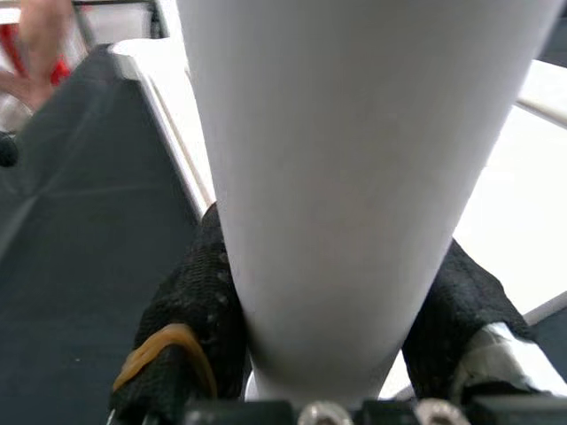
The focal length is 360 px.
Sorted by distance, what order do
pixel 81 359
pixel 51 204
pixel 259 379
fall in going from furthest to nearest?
pixel 51 204, pixel 81 359, pixel 259 379

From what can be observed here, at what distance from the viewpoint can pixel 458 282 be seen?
0.201 ft

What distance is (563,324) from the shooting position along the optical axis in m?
0.176

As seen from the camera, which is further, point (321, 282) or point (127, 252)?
point (127, 252)

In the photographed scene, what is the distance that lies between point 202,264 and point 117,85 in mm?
445

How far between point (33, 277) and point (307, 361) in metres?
0.210

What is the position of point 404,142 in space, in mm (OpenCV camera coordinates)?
(16, -9, 47)

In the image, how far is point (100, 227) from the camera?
243mm

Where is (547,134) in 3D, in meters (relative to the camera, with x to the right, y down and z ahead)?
(0.217, -0.063, 0.293)

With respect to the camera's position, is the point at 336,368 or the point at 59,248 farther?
the point at 59,248

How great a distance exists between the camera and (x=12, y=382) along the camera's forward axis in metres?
0.164

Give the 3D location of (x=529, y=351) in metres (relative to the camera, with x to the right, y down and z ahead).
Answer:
(0.039, 0.022, 0.056)

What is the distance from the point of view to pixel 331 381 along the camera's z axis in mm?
66

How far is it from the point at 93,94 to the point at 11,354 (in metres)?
0.326

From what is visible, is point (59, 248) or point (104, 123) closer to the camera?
point (59, 248)

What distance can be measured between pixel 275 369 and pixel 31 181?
0.298 m

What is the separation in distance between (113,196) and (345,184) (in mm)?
258

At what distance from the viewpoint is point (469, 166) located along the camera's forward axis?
5.3 cm

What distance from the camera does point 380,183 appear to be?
51mm

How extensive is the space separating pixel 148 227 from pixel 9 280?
82 mm

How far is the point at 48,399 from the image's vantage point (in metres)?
0.159

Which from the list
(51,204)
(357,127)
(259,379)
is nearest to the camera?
(357,127)

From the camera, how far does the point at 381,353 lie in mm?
64
